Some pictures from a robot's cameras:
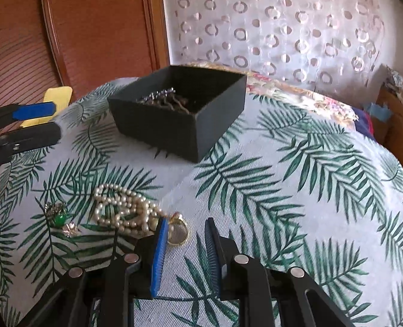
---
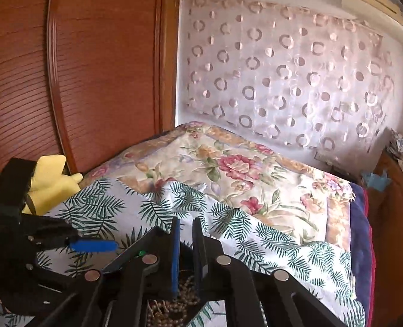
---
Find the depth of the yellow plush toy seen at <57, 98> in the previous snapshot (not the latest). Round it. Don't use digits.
forty-eight centimetres
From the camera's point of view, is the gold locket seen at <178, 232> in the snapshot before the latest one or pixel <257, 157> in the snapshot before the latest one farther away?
pixel <257, 157> in the snapshot before the latest one
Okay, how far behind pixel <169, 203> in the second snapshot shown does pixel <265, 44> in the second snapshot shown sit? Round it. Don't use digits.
seventy-nine centimetres
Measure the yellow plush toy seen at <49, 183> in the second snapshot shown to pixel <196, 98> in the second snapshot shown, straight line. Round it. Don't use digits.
one hundred ninety-one centimetres
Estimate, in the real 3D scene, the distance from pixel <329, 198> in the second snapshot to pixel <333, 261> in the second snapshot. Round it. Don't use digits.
forty-five centimetres
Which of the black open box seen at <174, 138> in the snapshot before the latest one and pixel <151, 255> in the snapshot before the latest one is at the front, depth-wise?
pixel <151, 255> in the snapshot before the latest one
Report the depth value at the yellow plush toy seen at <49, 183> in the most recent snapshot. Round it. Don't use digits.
forty-nine centimetres
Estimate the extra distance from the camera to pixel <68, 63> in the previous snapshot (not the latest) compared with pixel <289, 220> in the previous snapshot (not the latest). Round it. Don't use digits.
fifty centimetres
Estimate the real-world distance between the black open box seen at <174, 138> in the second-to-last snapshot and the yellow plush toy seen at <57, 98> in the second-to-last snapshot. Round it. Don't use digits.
sixty centimetres
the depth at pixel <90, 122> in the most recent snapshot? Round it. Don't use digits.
eighty-three centimetres
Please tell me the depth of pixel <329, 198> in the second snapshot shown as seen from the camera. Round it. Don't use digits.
eighty-seven centimetres
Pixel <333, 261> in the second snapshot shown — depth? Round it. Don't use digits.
fifty-one centimetres
